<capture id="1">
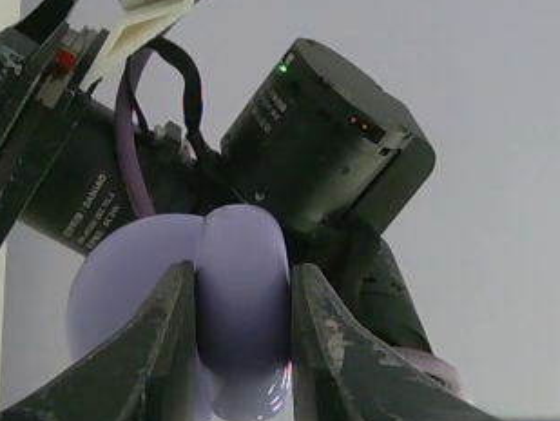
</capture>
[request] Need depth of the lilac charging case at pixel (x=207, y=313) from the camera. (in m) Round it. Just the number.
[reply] 0.14
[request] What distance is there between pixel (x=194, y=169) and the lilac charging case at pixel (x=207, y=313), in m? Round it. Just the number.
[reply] 0.15
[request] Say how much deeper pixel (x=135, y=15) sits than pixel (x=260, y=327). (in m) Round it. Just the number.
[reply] 0.10
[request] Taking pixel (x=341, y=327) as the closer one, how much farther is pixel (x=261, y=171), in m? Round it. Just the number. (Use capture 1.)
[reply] 0.16
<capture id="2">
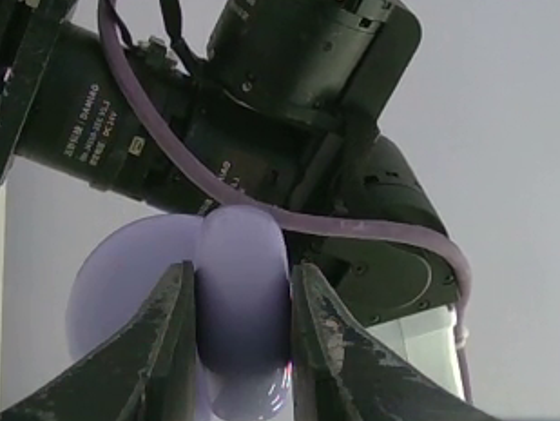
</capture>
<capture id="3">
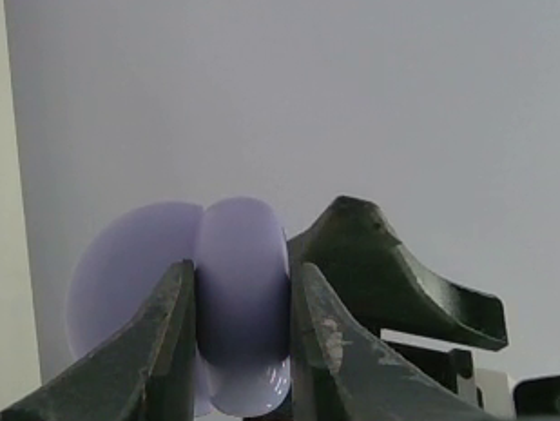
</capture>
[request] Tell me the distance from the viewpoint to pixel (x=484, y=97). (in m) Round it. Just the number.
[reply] 0.78
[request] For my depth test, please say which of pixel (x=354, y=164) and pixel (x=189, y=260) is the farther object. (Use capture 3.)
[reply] pixel (x=354, y=164)
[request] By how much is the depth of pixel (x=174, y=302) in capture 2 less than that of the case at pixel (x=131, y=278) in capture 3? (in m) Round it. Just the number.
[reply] 0.04
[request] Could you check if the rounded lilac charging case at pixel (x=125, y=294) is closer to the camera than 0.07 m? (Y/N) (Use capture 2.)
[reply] N
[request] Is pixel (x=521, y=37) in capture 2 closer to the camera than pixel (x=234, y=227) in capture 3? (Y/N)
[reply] N
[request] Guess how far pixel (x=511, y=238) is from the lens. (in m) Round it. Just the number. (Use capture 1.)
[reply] 0.89
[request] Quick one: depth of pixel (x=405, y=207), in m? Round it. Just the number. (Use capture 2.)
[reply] 0.29
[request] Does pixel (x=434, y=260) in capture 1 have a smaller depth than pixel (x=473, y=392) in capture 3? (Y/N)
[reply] N
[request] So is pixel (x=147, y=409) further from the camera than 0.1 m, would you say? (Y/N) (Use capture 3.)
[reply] N
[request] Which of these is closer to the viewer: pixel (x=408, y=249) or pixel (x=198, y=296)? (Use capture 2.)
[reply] pixel (x=198, y=296)
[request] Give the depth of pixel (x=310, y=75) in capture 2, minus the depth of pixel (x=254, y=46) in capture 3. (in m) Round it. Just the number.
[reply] -0.49
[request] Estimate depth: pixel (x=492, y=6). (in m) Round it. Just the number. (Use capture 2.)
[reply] 0.86
